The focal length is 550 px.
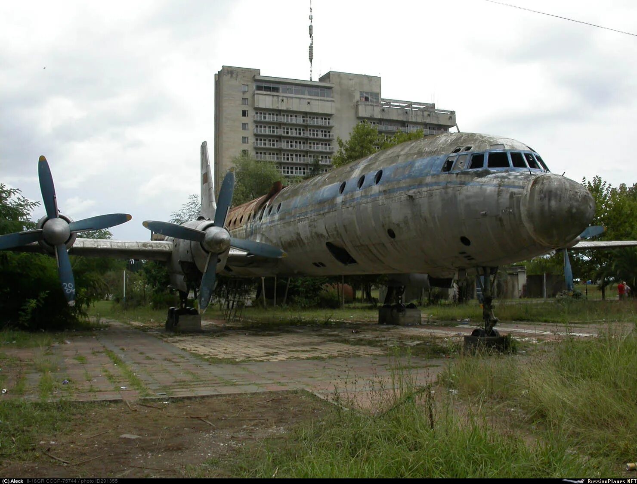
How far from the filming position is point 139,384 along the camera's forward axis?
8172 millimetres

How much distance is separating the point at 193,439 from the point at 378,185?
9.16 meters

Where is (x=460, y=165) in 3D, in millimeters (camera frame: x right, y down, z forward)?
(2992, -1602, 11469)

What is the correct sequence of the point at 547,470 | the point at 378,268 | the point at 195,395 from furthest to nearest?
the point at 378,268 → the point at 195,395 → the point at 547,470

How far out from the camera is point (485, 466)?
3986 millimetres

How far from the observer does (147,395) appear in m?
7.24

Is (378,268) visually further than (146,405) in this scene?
Yes

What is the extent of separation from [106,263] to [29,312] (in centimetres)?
1167

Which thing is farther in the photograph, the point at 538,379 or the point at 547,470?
the point at 538,379

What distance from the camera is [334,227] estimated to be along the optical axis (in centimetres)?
1498

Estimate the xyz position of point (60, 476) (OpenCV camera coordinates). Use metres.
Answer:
(-1.98, 1.79, 4.17)

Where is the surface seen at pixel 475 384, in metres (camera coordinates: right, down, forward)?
(2.01, 1.82, 7.00)

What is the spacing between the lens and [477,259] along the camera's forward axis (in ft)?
37.8

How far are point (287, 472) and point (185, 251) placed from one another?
1358 centimetres

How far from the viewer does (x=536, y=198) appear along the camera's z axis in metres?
9.77

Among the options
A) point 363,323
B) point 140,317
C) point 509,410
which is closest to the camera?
point 509,410

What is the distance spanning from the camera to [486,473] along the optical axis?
388 cm

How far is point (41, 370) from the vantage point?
376 inches

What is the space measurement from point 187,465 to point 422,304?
31.2 m

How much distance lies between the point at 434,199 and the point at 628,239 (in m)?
25.2

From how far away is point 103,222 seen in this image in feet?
53.1

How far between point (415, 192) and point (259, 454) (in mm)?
8509
